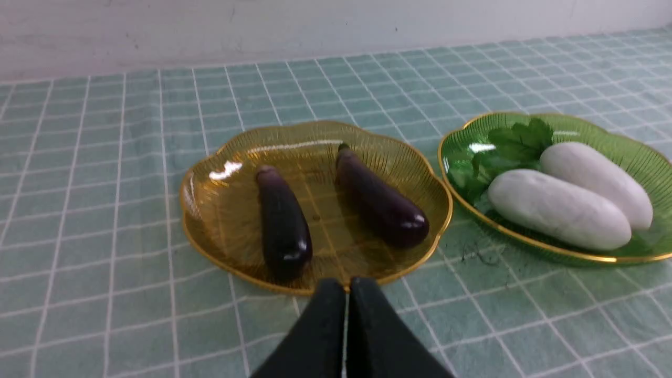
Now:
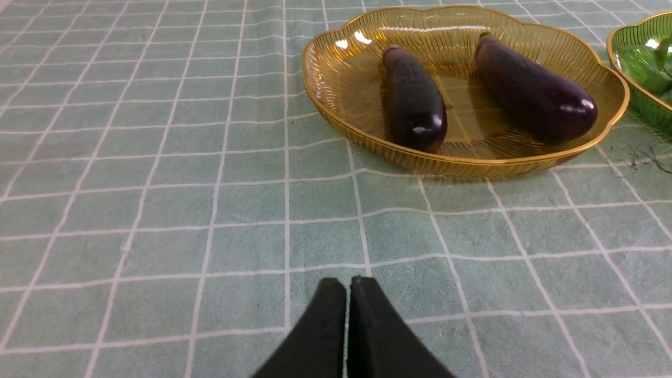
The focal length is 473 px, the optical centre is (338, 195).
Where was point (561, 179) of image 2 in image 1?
[407, 282]
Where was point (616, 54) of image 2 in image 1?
[445, 160]
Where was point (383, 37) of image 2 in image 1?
[255, 155]
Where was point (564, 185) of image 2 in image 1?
[410, 287]
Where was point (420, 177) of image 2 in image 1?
[294, 295]
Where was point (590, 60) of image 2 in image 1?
[424, 170]
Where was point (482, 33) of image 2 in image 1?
[340, 146]
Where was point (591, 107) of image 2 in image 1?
[423, 221]
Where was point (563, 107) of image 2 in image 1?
[402, 224]
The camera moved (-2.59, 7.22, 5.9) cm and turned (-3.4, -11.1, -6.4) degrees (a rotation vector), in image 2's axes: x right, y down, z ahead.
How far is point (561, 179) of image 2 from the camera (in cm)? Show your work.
In image 1: (407, 282)
Lens distortion: small
With the camera's turn undone = (407, 282) rotated by (3.4, 11.1, 6.4) degrees = (494, 269)
Parallax in y = 269 - 179 = 90 px
Pixels from centre = 269 - 195 = 74 px
Depth = (focal length * move down - pixels from centre * move ahead) / parallax = (473 * 7.22 - 74 * 5.9) / 90 = (3415.06 - 436.6) / 90 = 2978.46 / 90 = 33.1 cm
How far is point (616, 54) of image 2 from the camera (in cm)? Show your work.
In image 1: (445, 160)
Lens distortion: small
With the camera's turn undone = (445, 160) rotated by (3.4, 11.1, 6.4) degrees = (553, 147)
Parallax in y = 147 - 54 = 93 px
Pixels from centre = 147 - 195 = -48 px
Depth = (focal length * move down - pixels from centre * move ahead) / parallax = (473 * 7.22 - (-48) * 5.9) / 93 = (3415.06 - (-283.2)) / 93 = 3698.26 / 93 = 39.8 cm
